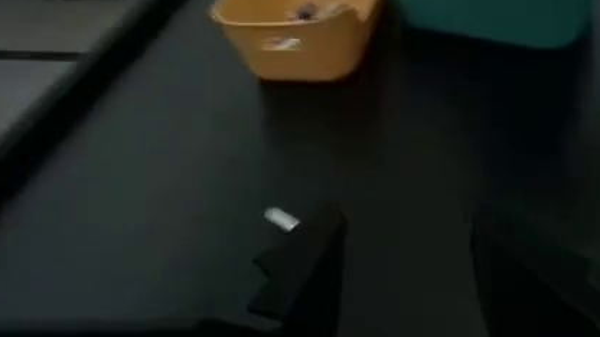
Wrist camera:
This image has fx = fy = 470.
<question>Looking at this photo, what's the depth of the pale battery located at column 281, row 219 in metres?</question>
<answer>0.269 meters</answer>
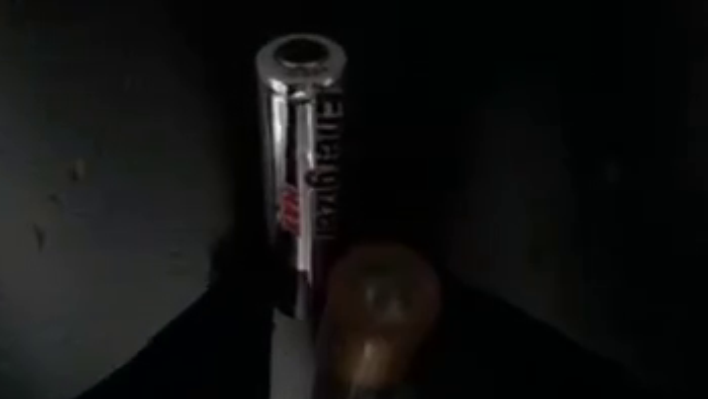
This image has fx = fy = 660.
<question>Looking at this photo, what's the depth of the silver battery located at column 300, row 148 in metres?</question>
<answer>0.078 meters</answer>
